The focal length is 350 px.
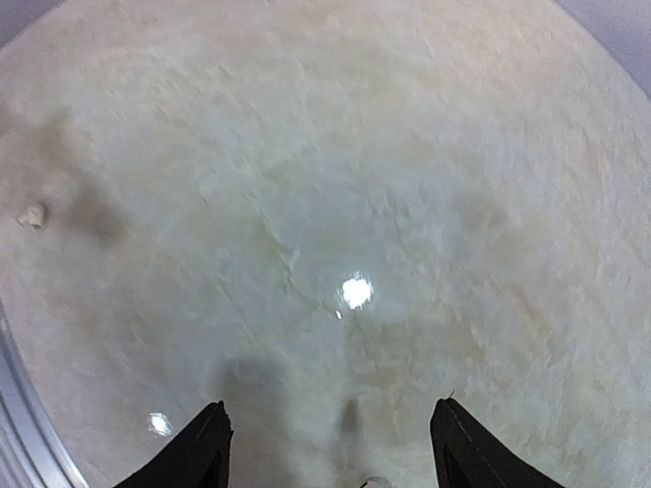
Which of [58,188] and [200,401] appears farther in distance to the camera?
[58,188]

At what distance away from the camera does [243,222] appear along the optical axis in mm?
217

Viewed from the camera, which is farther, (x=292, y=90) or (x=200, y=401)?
(x=292, y=90)

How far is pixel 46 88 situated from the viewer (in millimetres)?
246

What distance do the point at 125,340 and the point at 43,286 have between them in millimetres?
87

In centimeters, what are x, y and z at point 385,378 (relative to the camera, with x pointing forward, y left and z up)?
(19.5, -3.5, -8.2)

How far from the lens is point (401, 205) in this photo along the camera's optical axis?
0.226 meters

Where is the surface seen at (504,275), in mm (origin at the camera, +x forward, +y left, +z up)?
(216, -122, -22)

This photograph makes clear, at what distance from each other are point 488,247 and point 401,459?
0.494ft

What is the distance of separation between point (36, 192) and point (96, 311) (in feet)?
0.410

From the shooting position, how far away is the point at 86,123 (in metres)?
0.235

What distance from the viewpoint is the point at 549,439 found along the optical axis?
0.607ft

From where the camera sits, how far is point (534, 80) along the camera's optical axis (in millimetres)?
272

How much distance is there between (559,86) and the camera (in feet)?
0.898

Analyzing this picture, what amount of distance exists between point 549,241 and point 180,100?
30.6 cm

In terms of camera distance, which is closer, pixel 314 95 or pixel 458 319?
pixel 458 319

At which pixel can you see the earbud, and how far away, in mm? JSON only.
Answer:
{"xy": [33, 215], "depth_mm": 208}

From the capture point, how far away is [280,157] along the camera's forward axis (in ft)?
0.760
